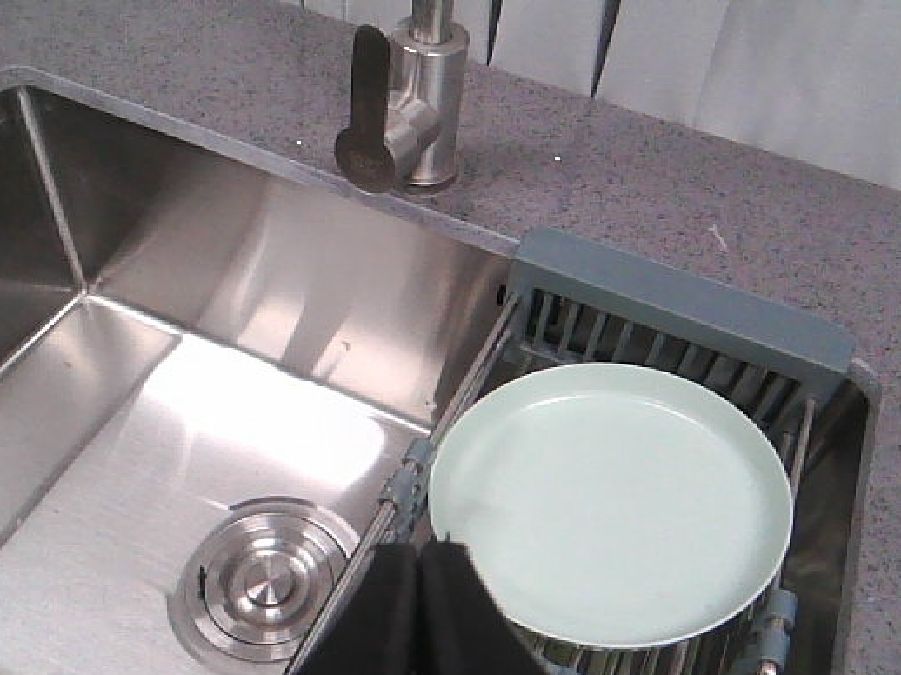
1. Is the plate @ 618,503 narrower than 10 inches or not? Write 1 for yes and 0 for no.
1
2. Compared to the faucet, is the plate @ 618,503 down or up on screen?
Down.
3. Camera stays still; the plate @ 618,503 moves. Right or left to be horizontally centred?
Left.
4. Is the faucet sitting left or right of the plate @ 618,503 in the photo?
Left.
